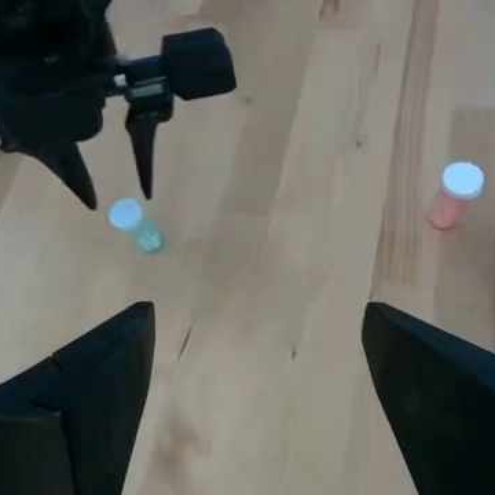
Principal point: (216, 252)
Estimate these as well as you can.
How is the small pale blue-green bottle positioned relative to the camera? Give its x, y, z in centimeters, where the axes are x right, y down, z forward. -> (-7.1, -2.6, 35.6)
